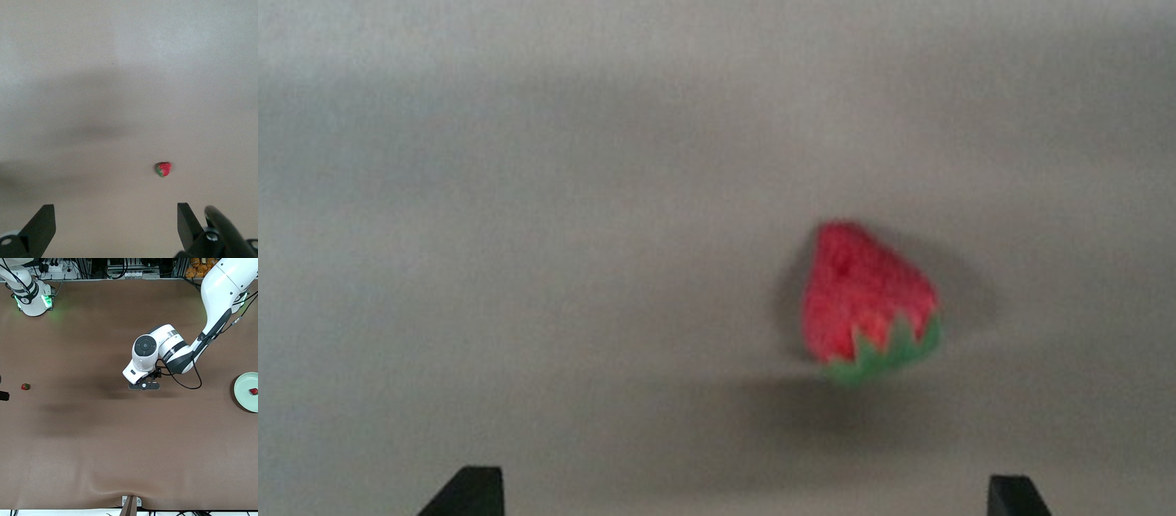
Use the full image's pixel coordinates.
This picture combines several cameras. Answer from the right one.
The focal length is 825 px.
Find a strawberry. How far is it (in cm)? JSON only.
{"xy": [867, 306], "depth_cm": 17.9}
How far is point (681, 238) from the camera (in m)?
0.198
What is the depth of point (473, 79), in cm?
19.0
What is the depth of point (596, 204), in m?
0.196
